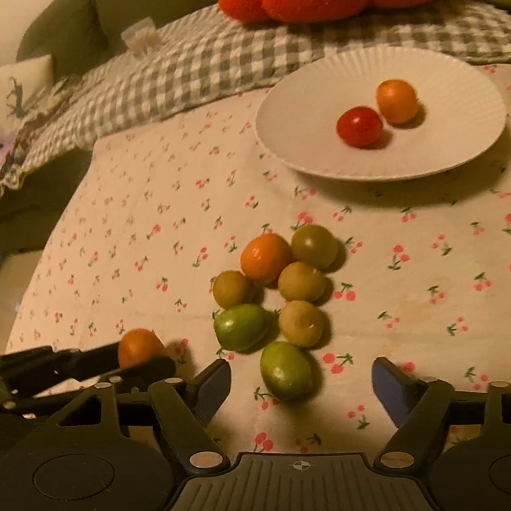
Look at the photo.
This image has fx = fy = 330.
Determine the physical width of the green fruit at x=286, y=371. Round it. 3 cm wide.
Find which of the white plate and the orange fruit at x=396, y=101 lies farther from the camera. I'd go with the white plate.
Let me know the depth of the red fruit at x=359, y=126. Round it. That's 24 cm.
